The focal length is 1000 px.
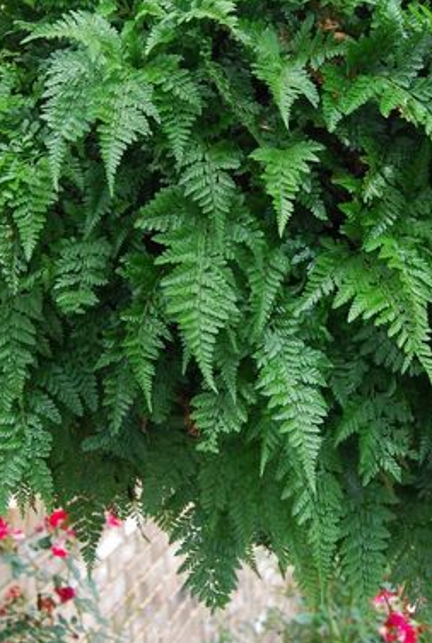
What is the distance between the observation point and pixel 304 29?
3.63 ft

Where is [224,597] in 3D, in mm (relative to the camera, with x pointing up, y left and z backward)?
(-328, -12, -1234)

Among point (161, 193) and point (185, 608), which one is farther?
point (185, 608)

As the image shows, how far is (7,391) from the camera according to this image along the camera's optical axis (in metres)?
1.13

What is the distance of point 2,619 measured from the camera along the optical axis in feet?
9.49

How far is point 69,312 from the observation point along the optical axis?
1160 mm

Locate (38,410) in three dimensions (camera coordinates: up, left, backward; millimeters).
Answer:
(-99, 200, -1164)

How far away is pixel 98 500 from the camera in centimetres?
131

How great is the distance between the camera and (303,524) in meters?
1.13

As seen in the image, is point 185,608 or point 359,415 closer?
point 359,415

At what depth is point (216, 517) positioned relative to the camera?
1.20 m

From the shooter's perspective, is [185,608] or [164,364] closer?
[164,364]

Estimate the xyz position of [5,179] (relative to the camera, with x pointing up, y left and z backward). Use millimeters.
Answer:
(154, 227, -1088)

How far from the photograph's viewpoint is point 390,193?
1.08 metres

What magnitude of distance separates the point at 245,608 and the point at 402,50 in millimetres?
4188

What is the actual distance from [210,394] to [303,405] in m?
0.12

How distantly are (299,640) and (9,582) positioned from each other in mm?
1236

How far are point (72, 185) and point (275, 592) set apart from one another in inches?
145

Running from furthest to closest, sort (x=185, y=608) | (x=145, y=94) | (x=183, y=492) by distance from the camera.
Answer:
(x=185, y=608)
(x=183, y=492)
(x=145, y=94)

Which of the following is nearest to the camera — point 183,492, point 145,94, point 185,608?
point 145,94

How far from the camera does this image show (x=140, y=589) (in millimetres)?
3970

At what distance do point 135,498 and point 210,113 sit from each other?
522 mm

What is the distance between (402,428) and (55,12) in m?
0.65
